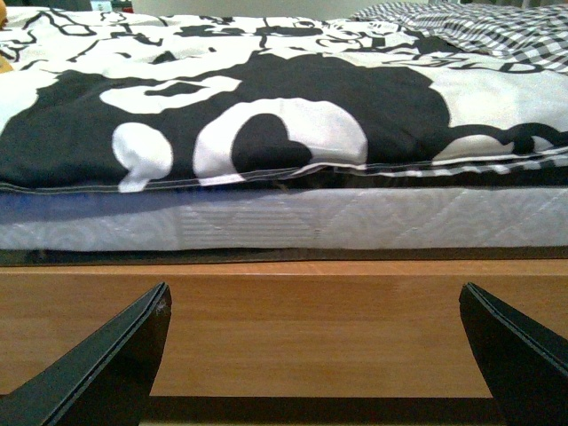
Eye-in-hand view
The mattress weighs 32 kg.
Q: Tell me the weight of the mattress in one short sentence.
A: The mattress weighs 32 kg.
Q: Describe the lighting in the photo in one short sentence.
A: The scene is lit well enough to see clearly, with darker shadows low down.
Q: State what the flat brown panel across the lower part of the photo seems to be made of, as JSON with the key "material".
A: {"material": "wood"}
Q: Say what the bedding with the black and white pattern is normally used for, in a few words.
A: Covering someone in bed
Q: I need to know: is the point at x=56, y=297 over 500 millimetres from the camera?
A: No.
Q: Work out how far the mattress at x=311, y=218 is from the camera's viewpoint. (Unit: millimeters)
A: Its depth is about 258 millimetres.
